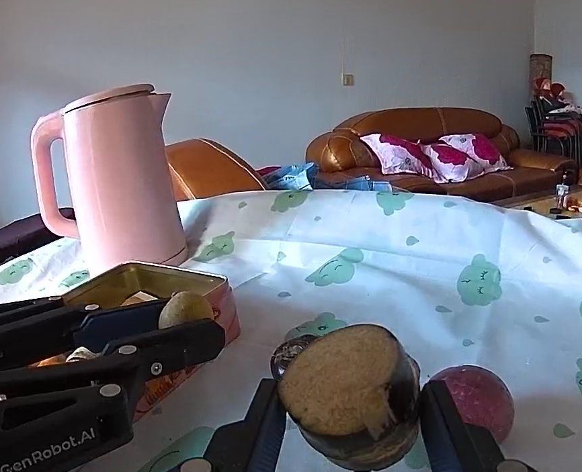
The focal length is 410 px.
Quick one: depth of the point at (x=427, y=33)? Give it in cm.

about 313.5 cm

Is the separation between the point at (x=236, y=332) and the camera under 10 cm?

no

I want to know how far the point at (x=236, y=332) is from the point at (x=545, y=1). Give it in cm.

about 499.3 cm

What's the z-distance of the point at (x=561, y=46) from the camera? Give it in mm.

about 3417 mm

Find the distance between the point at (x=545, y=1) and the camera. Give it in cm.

about 341.5 cm

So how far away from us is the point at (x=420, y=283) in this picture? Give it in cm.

about 37.1 cm

